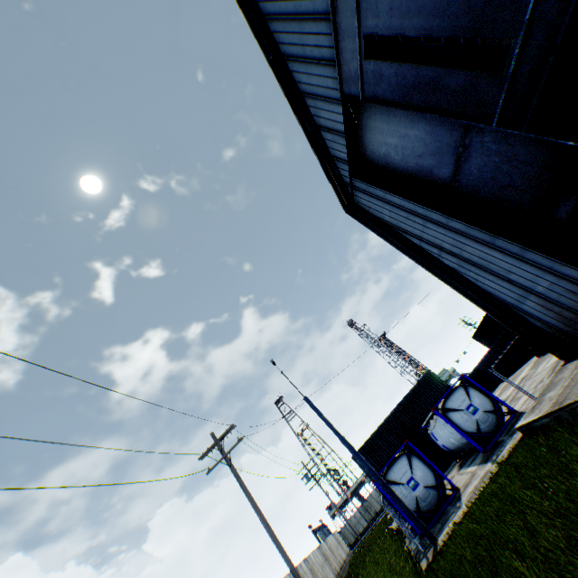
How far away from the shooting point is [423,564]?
1083cm

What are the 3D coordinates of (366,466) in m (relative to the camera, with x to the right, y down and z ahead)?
(3.55, 8.16, 13.29)

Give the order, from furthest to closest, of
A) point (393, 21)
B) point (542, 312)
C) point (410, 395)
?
point (410, 395), point (542, 312), point (393, 21)

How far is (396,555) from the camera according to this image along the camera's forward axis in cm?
1473

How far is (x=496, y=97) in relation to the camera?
715cm

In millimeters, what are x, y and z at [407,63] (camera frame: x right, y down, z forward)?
(3361, -6378, 8180)

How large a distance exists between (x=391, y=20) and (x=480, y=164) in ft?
16.1

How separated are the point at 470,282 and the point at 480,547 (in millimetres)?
8985

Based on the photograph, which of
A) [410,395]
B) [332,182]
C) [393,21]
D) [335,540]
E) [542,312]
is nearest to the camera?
[393,21]

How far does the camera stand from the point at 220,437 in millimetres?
14961

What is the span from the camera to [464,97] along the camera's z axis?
7.66 metres

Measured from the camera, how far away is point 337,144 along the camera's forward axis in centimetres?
1284

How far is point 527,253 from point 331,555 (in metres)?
38.1

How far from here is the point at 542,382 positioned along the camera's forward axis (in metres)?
15.2

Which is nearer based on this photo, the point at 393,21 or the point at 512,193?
the point at 393,21

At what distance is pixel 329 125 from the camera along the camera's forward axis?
12.4 m

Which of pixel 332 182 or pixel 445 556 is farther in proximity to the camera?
pixel 332 182

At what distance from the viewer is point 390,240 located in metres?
14.2

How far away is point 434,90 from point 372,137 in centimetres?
374

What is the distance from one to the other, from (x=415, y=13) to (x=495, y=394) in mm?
35071

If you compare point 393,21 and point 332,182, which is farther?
point 332,182

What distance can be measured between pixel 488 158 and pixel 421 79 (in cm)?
313

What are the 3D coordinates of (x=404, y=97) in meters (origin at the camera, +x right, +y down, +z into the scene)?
(3.55, -5.89, 8.91)
